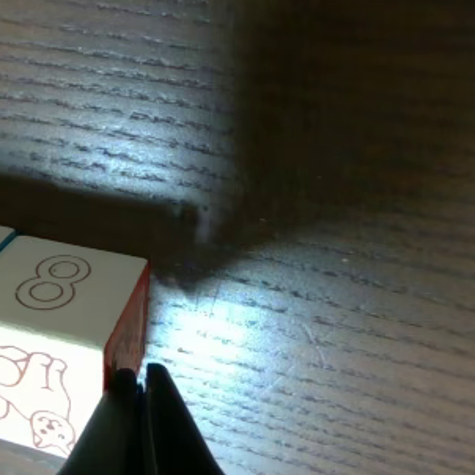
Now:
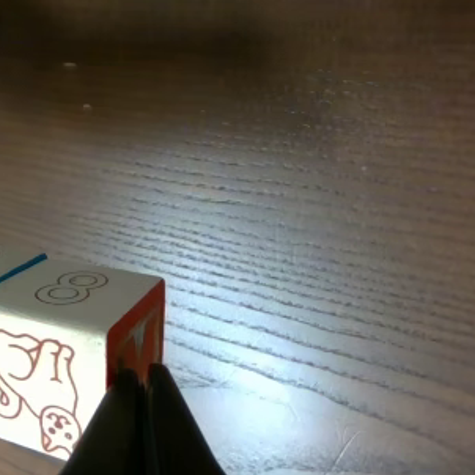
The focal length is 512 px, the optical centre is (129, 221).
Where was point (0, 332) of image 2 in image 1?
moved
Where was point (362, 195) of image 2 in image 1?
[339, 303]
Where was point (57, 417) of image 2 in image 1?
moved
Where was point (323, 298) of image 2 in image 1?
[264, 437]
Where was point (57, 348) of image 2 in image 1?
moved
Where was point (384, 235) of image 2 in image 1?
[370, 364]
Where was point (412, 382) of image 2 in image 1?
out of view
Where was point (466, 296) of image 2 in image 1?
out of view
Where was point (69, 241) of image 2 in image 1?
out of view
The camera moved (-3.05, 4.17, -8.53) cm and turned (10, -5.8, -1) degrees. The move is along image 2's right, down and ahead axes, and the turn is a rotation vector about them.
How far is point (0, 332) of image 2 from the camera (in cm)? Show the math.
In image 1: it moved, so can't triangulate
Depth by eye ≈ 10.2 cm
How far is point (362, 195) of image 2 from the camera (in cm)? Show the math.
In image 1: (339, 303)
Lens distortion: small
Corrected for the turn = (339, 303) rotated by (-10, 5.8, 1) degrees = (412, 410)
Shift in y = 410 − 195 = 215 px
Pixels from centre = 410 − 221 = 189 px
Depth = (focal length × move down − pixels from centre × move ahead) ÷ shift = (512 × 4.17 − 189 × (-8.53)) ÷ 215 = (2135.04 − (-1612.17)) ÷ 215 = 3747.21 ÷ 215 = 17.4 cm
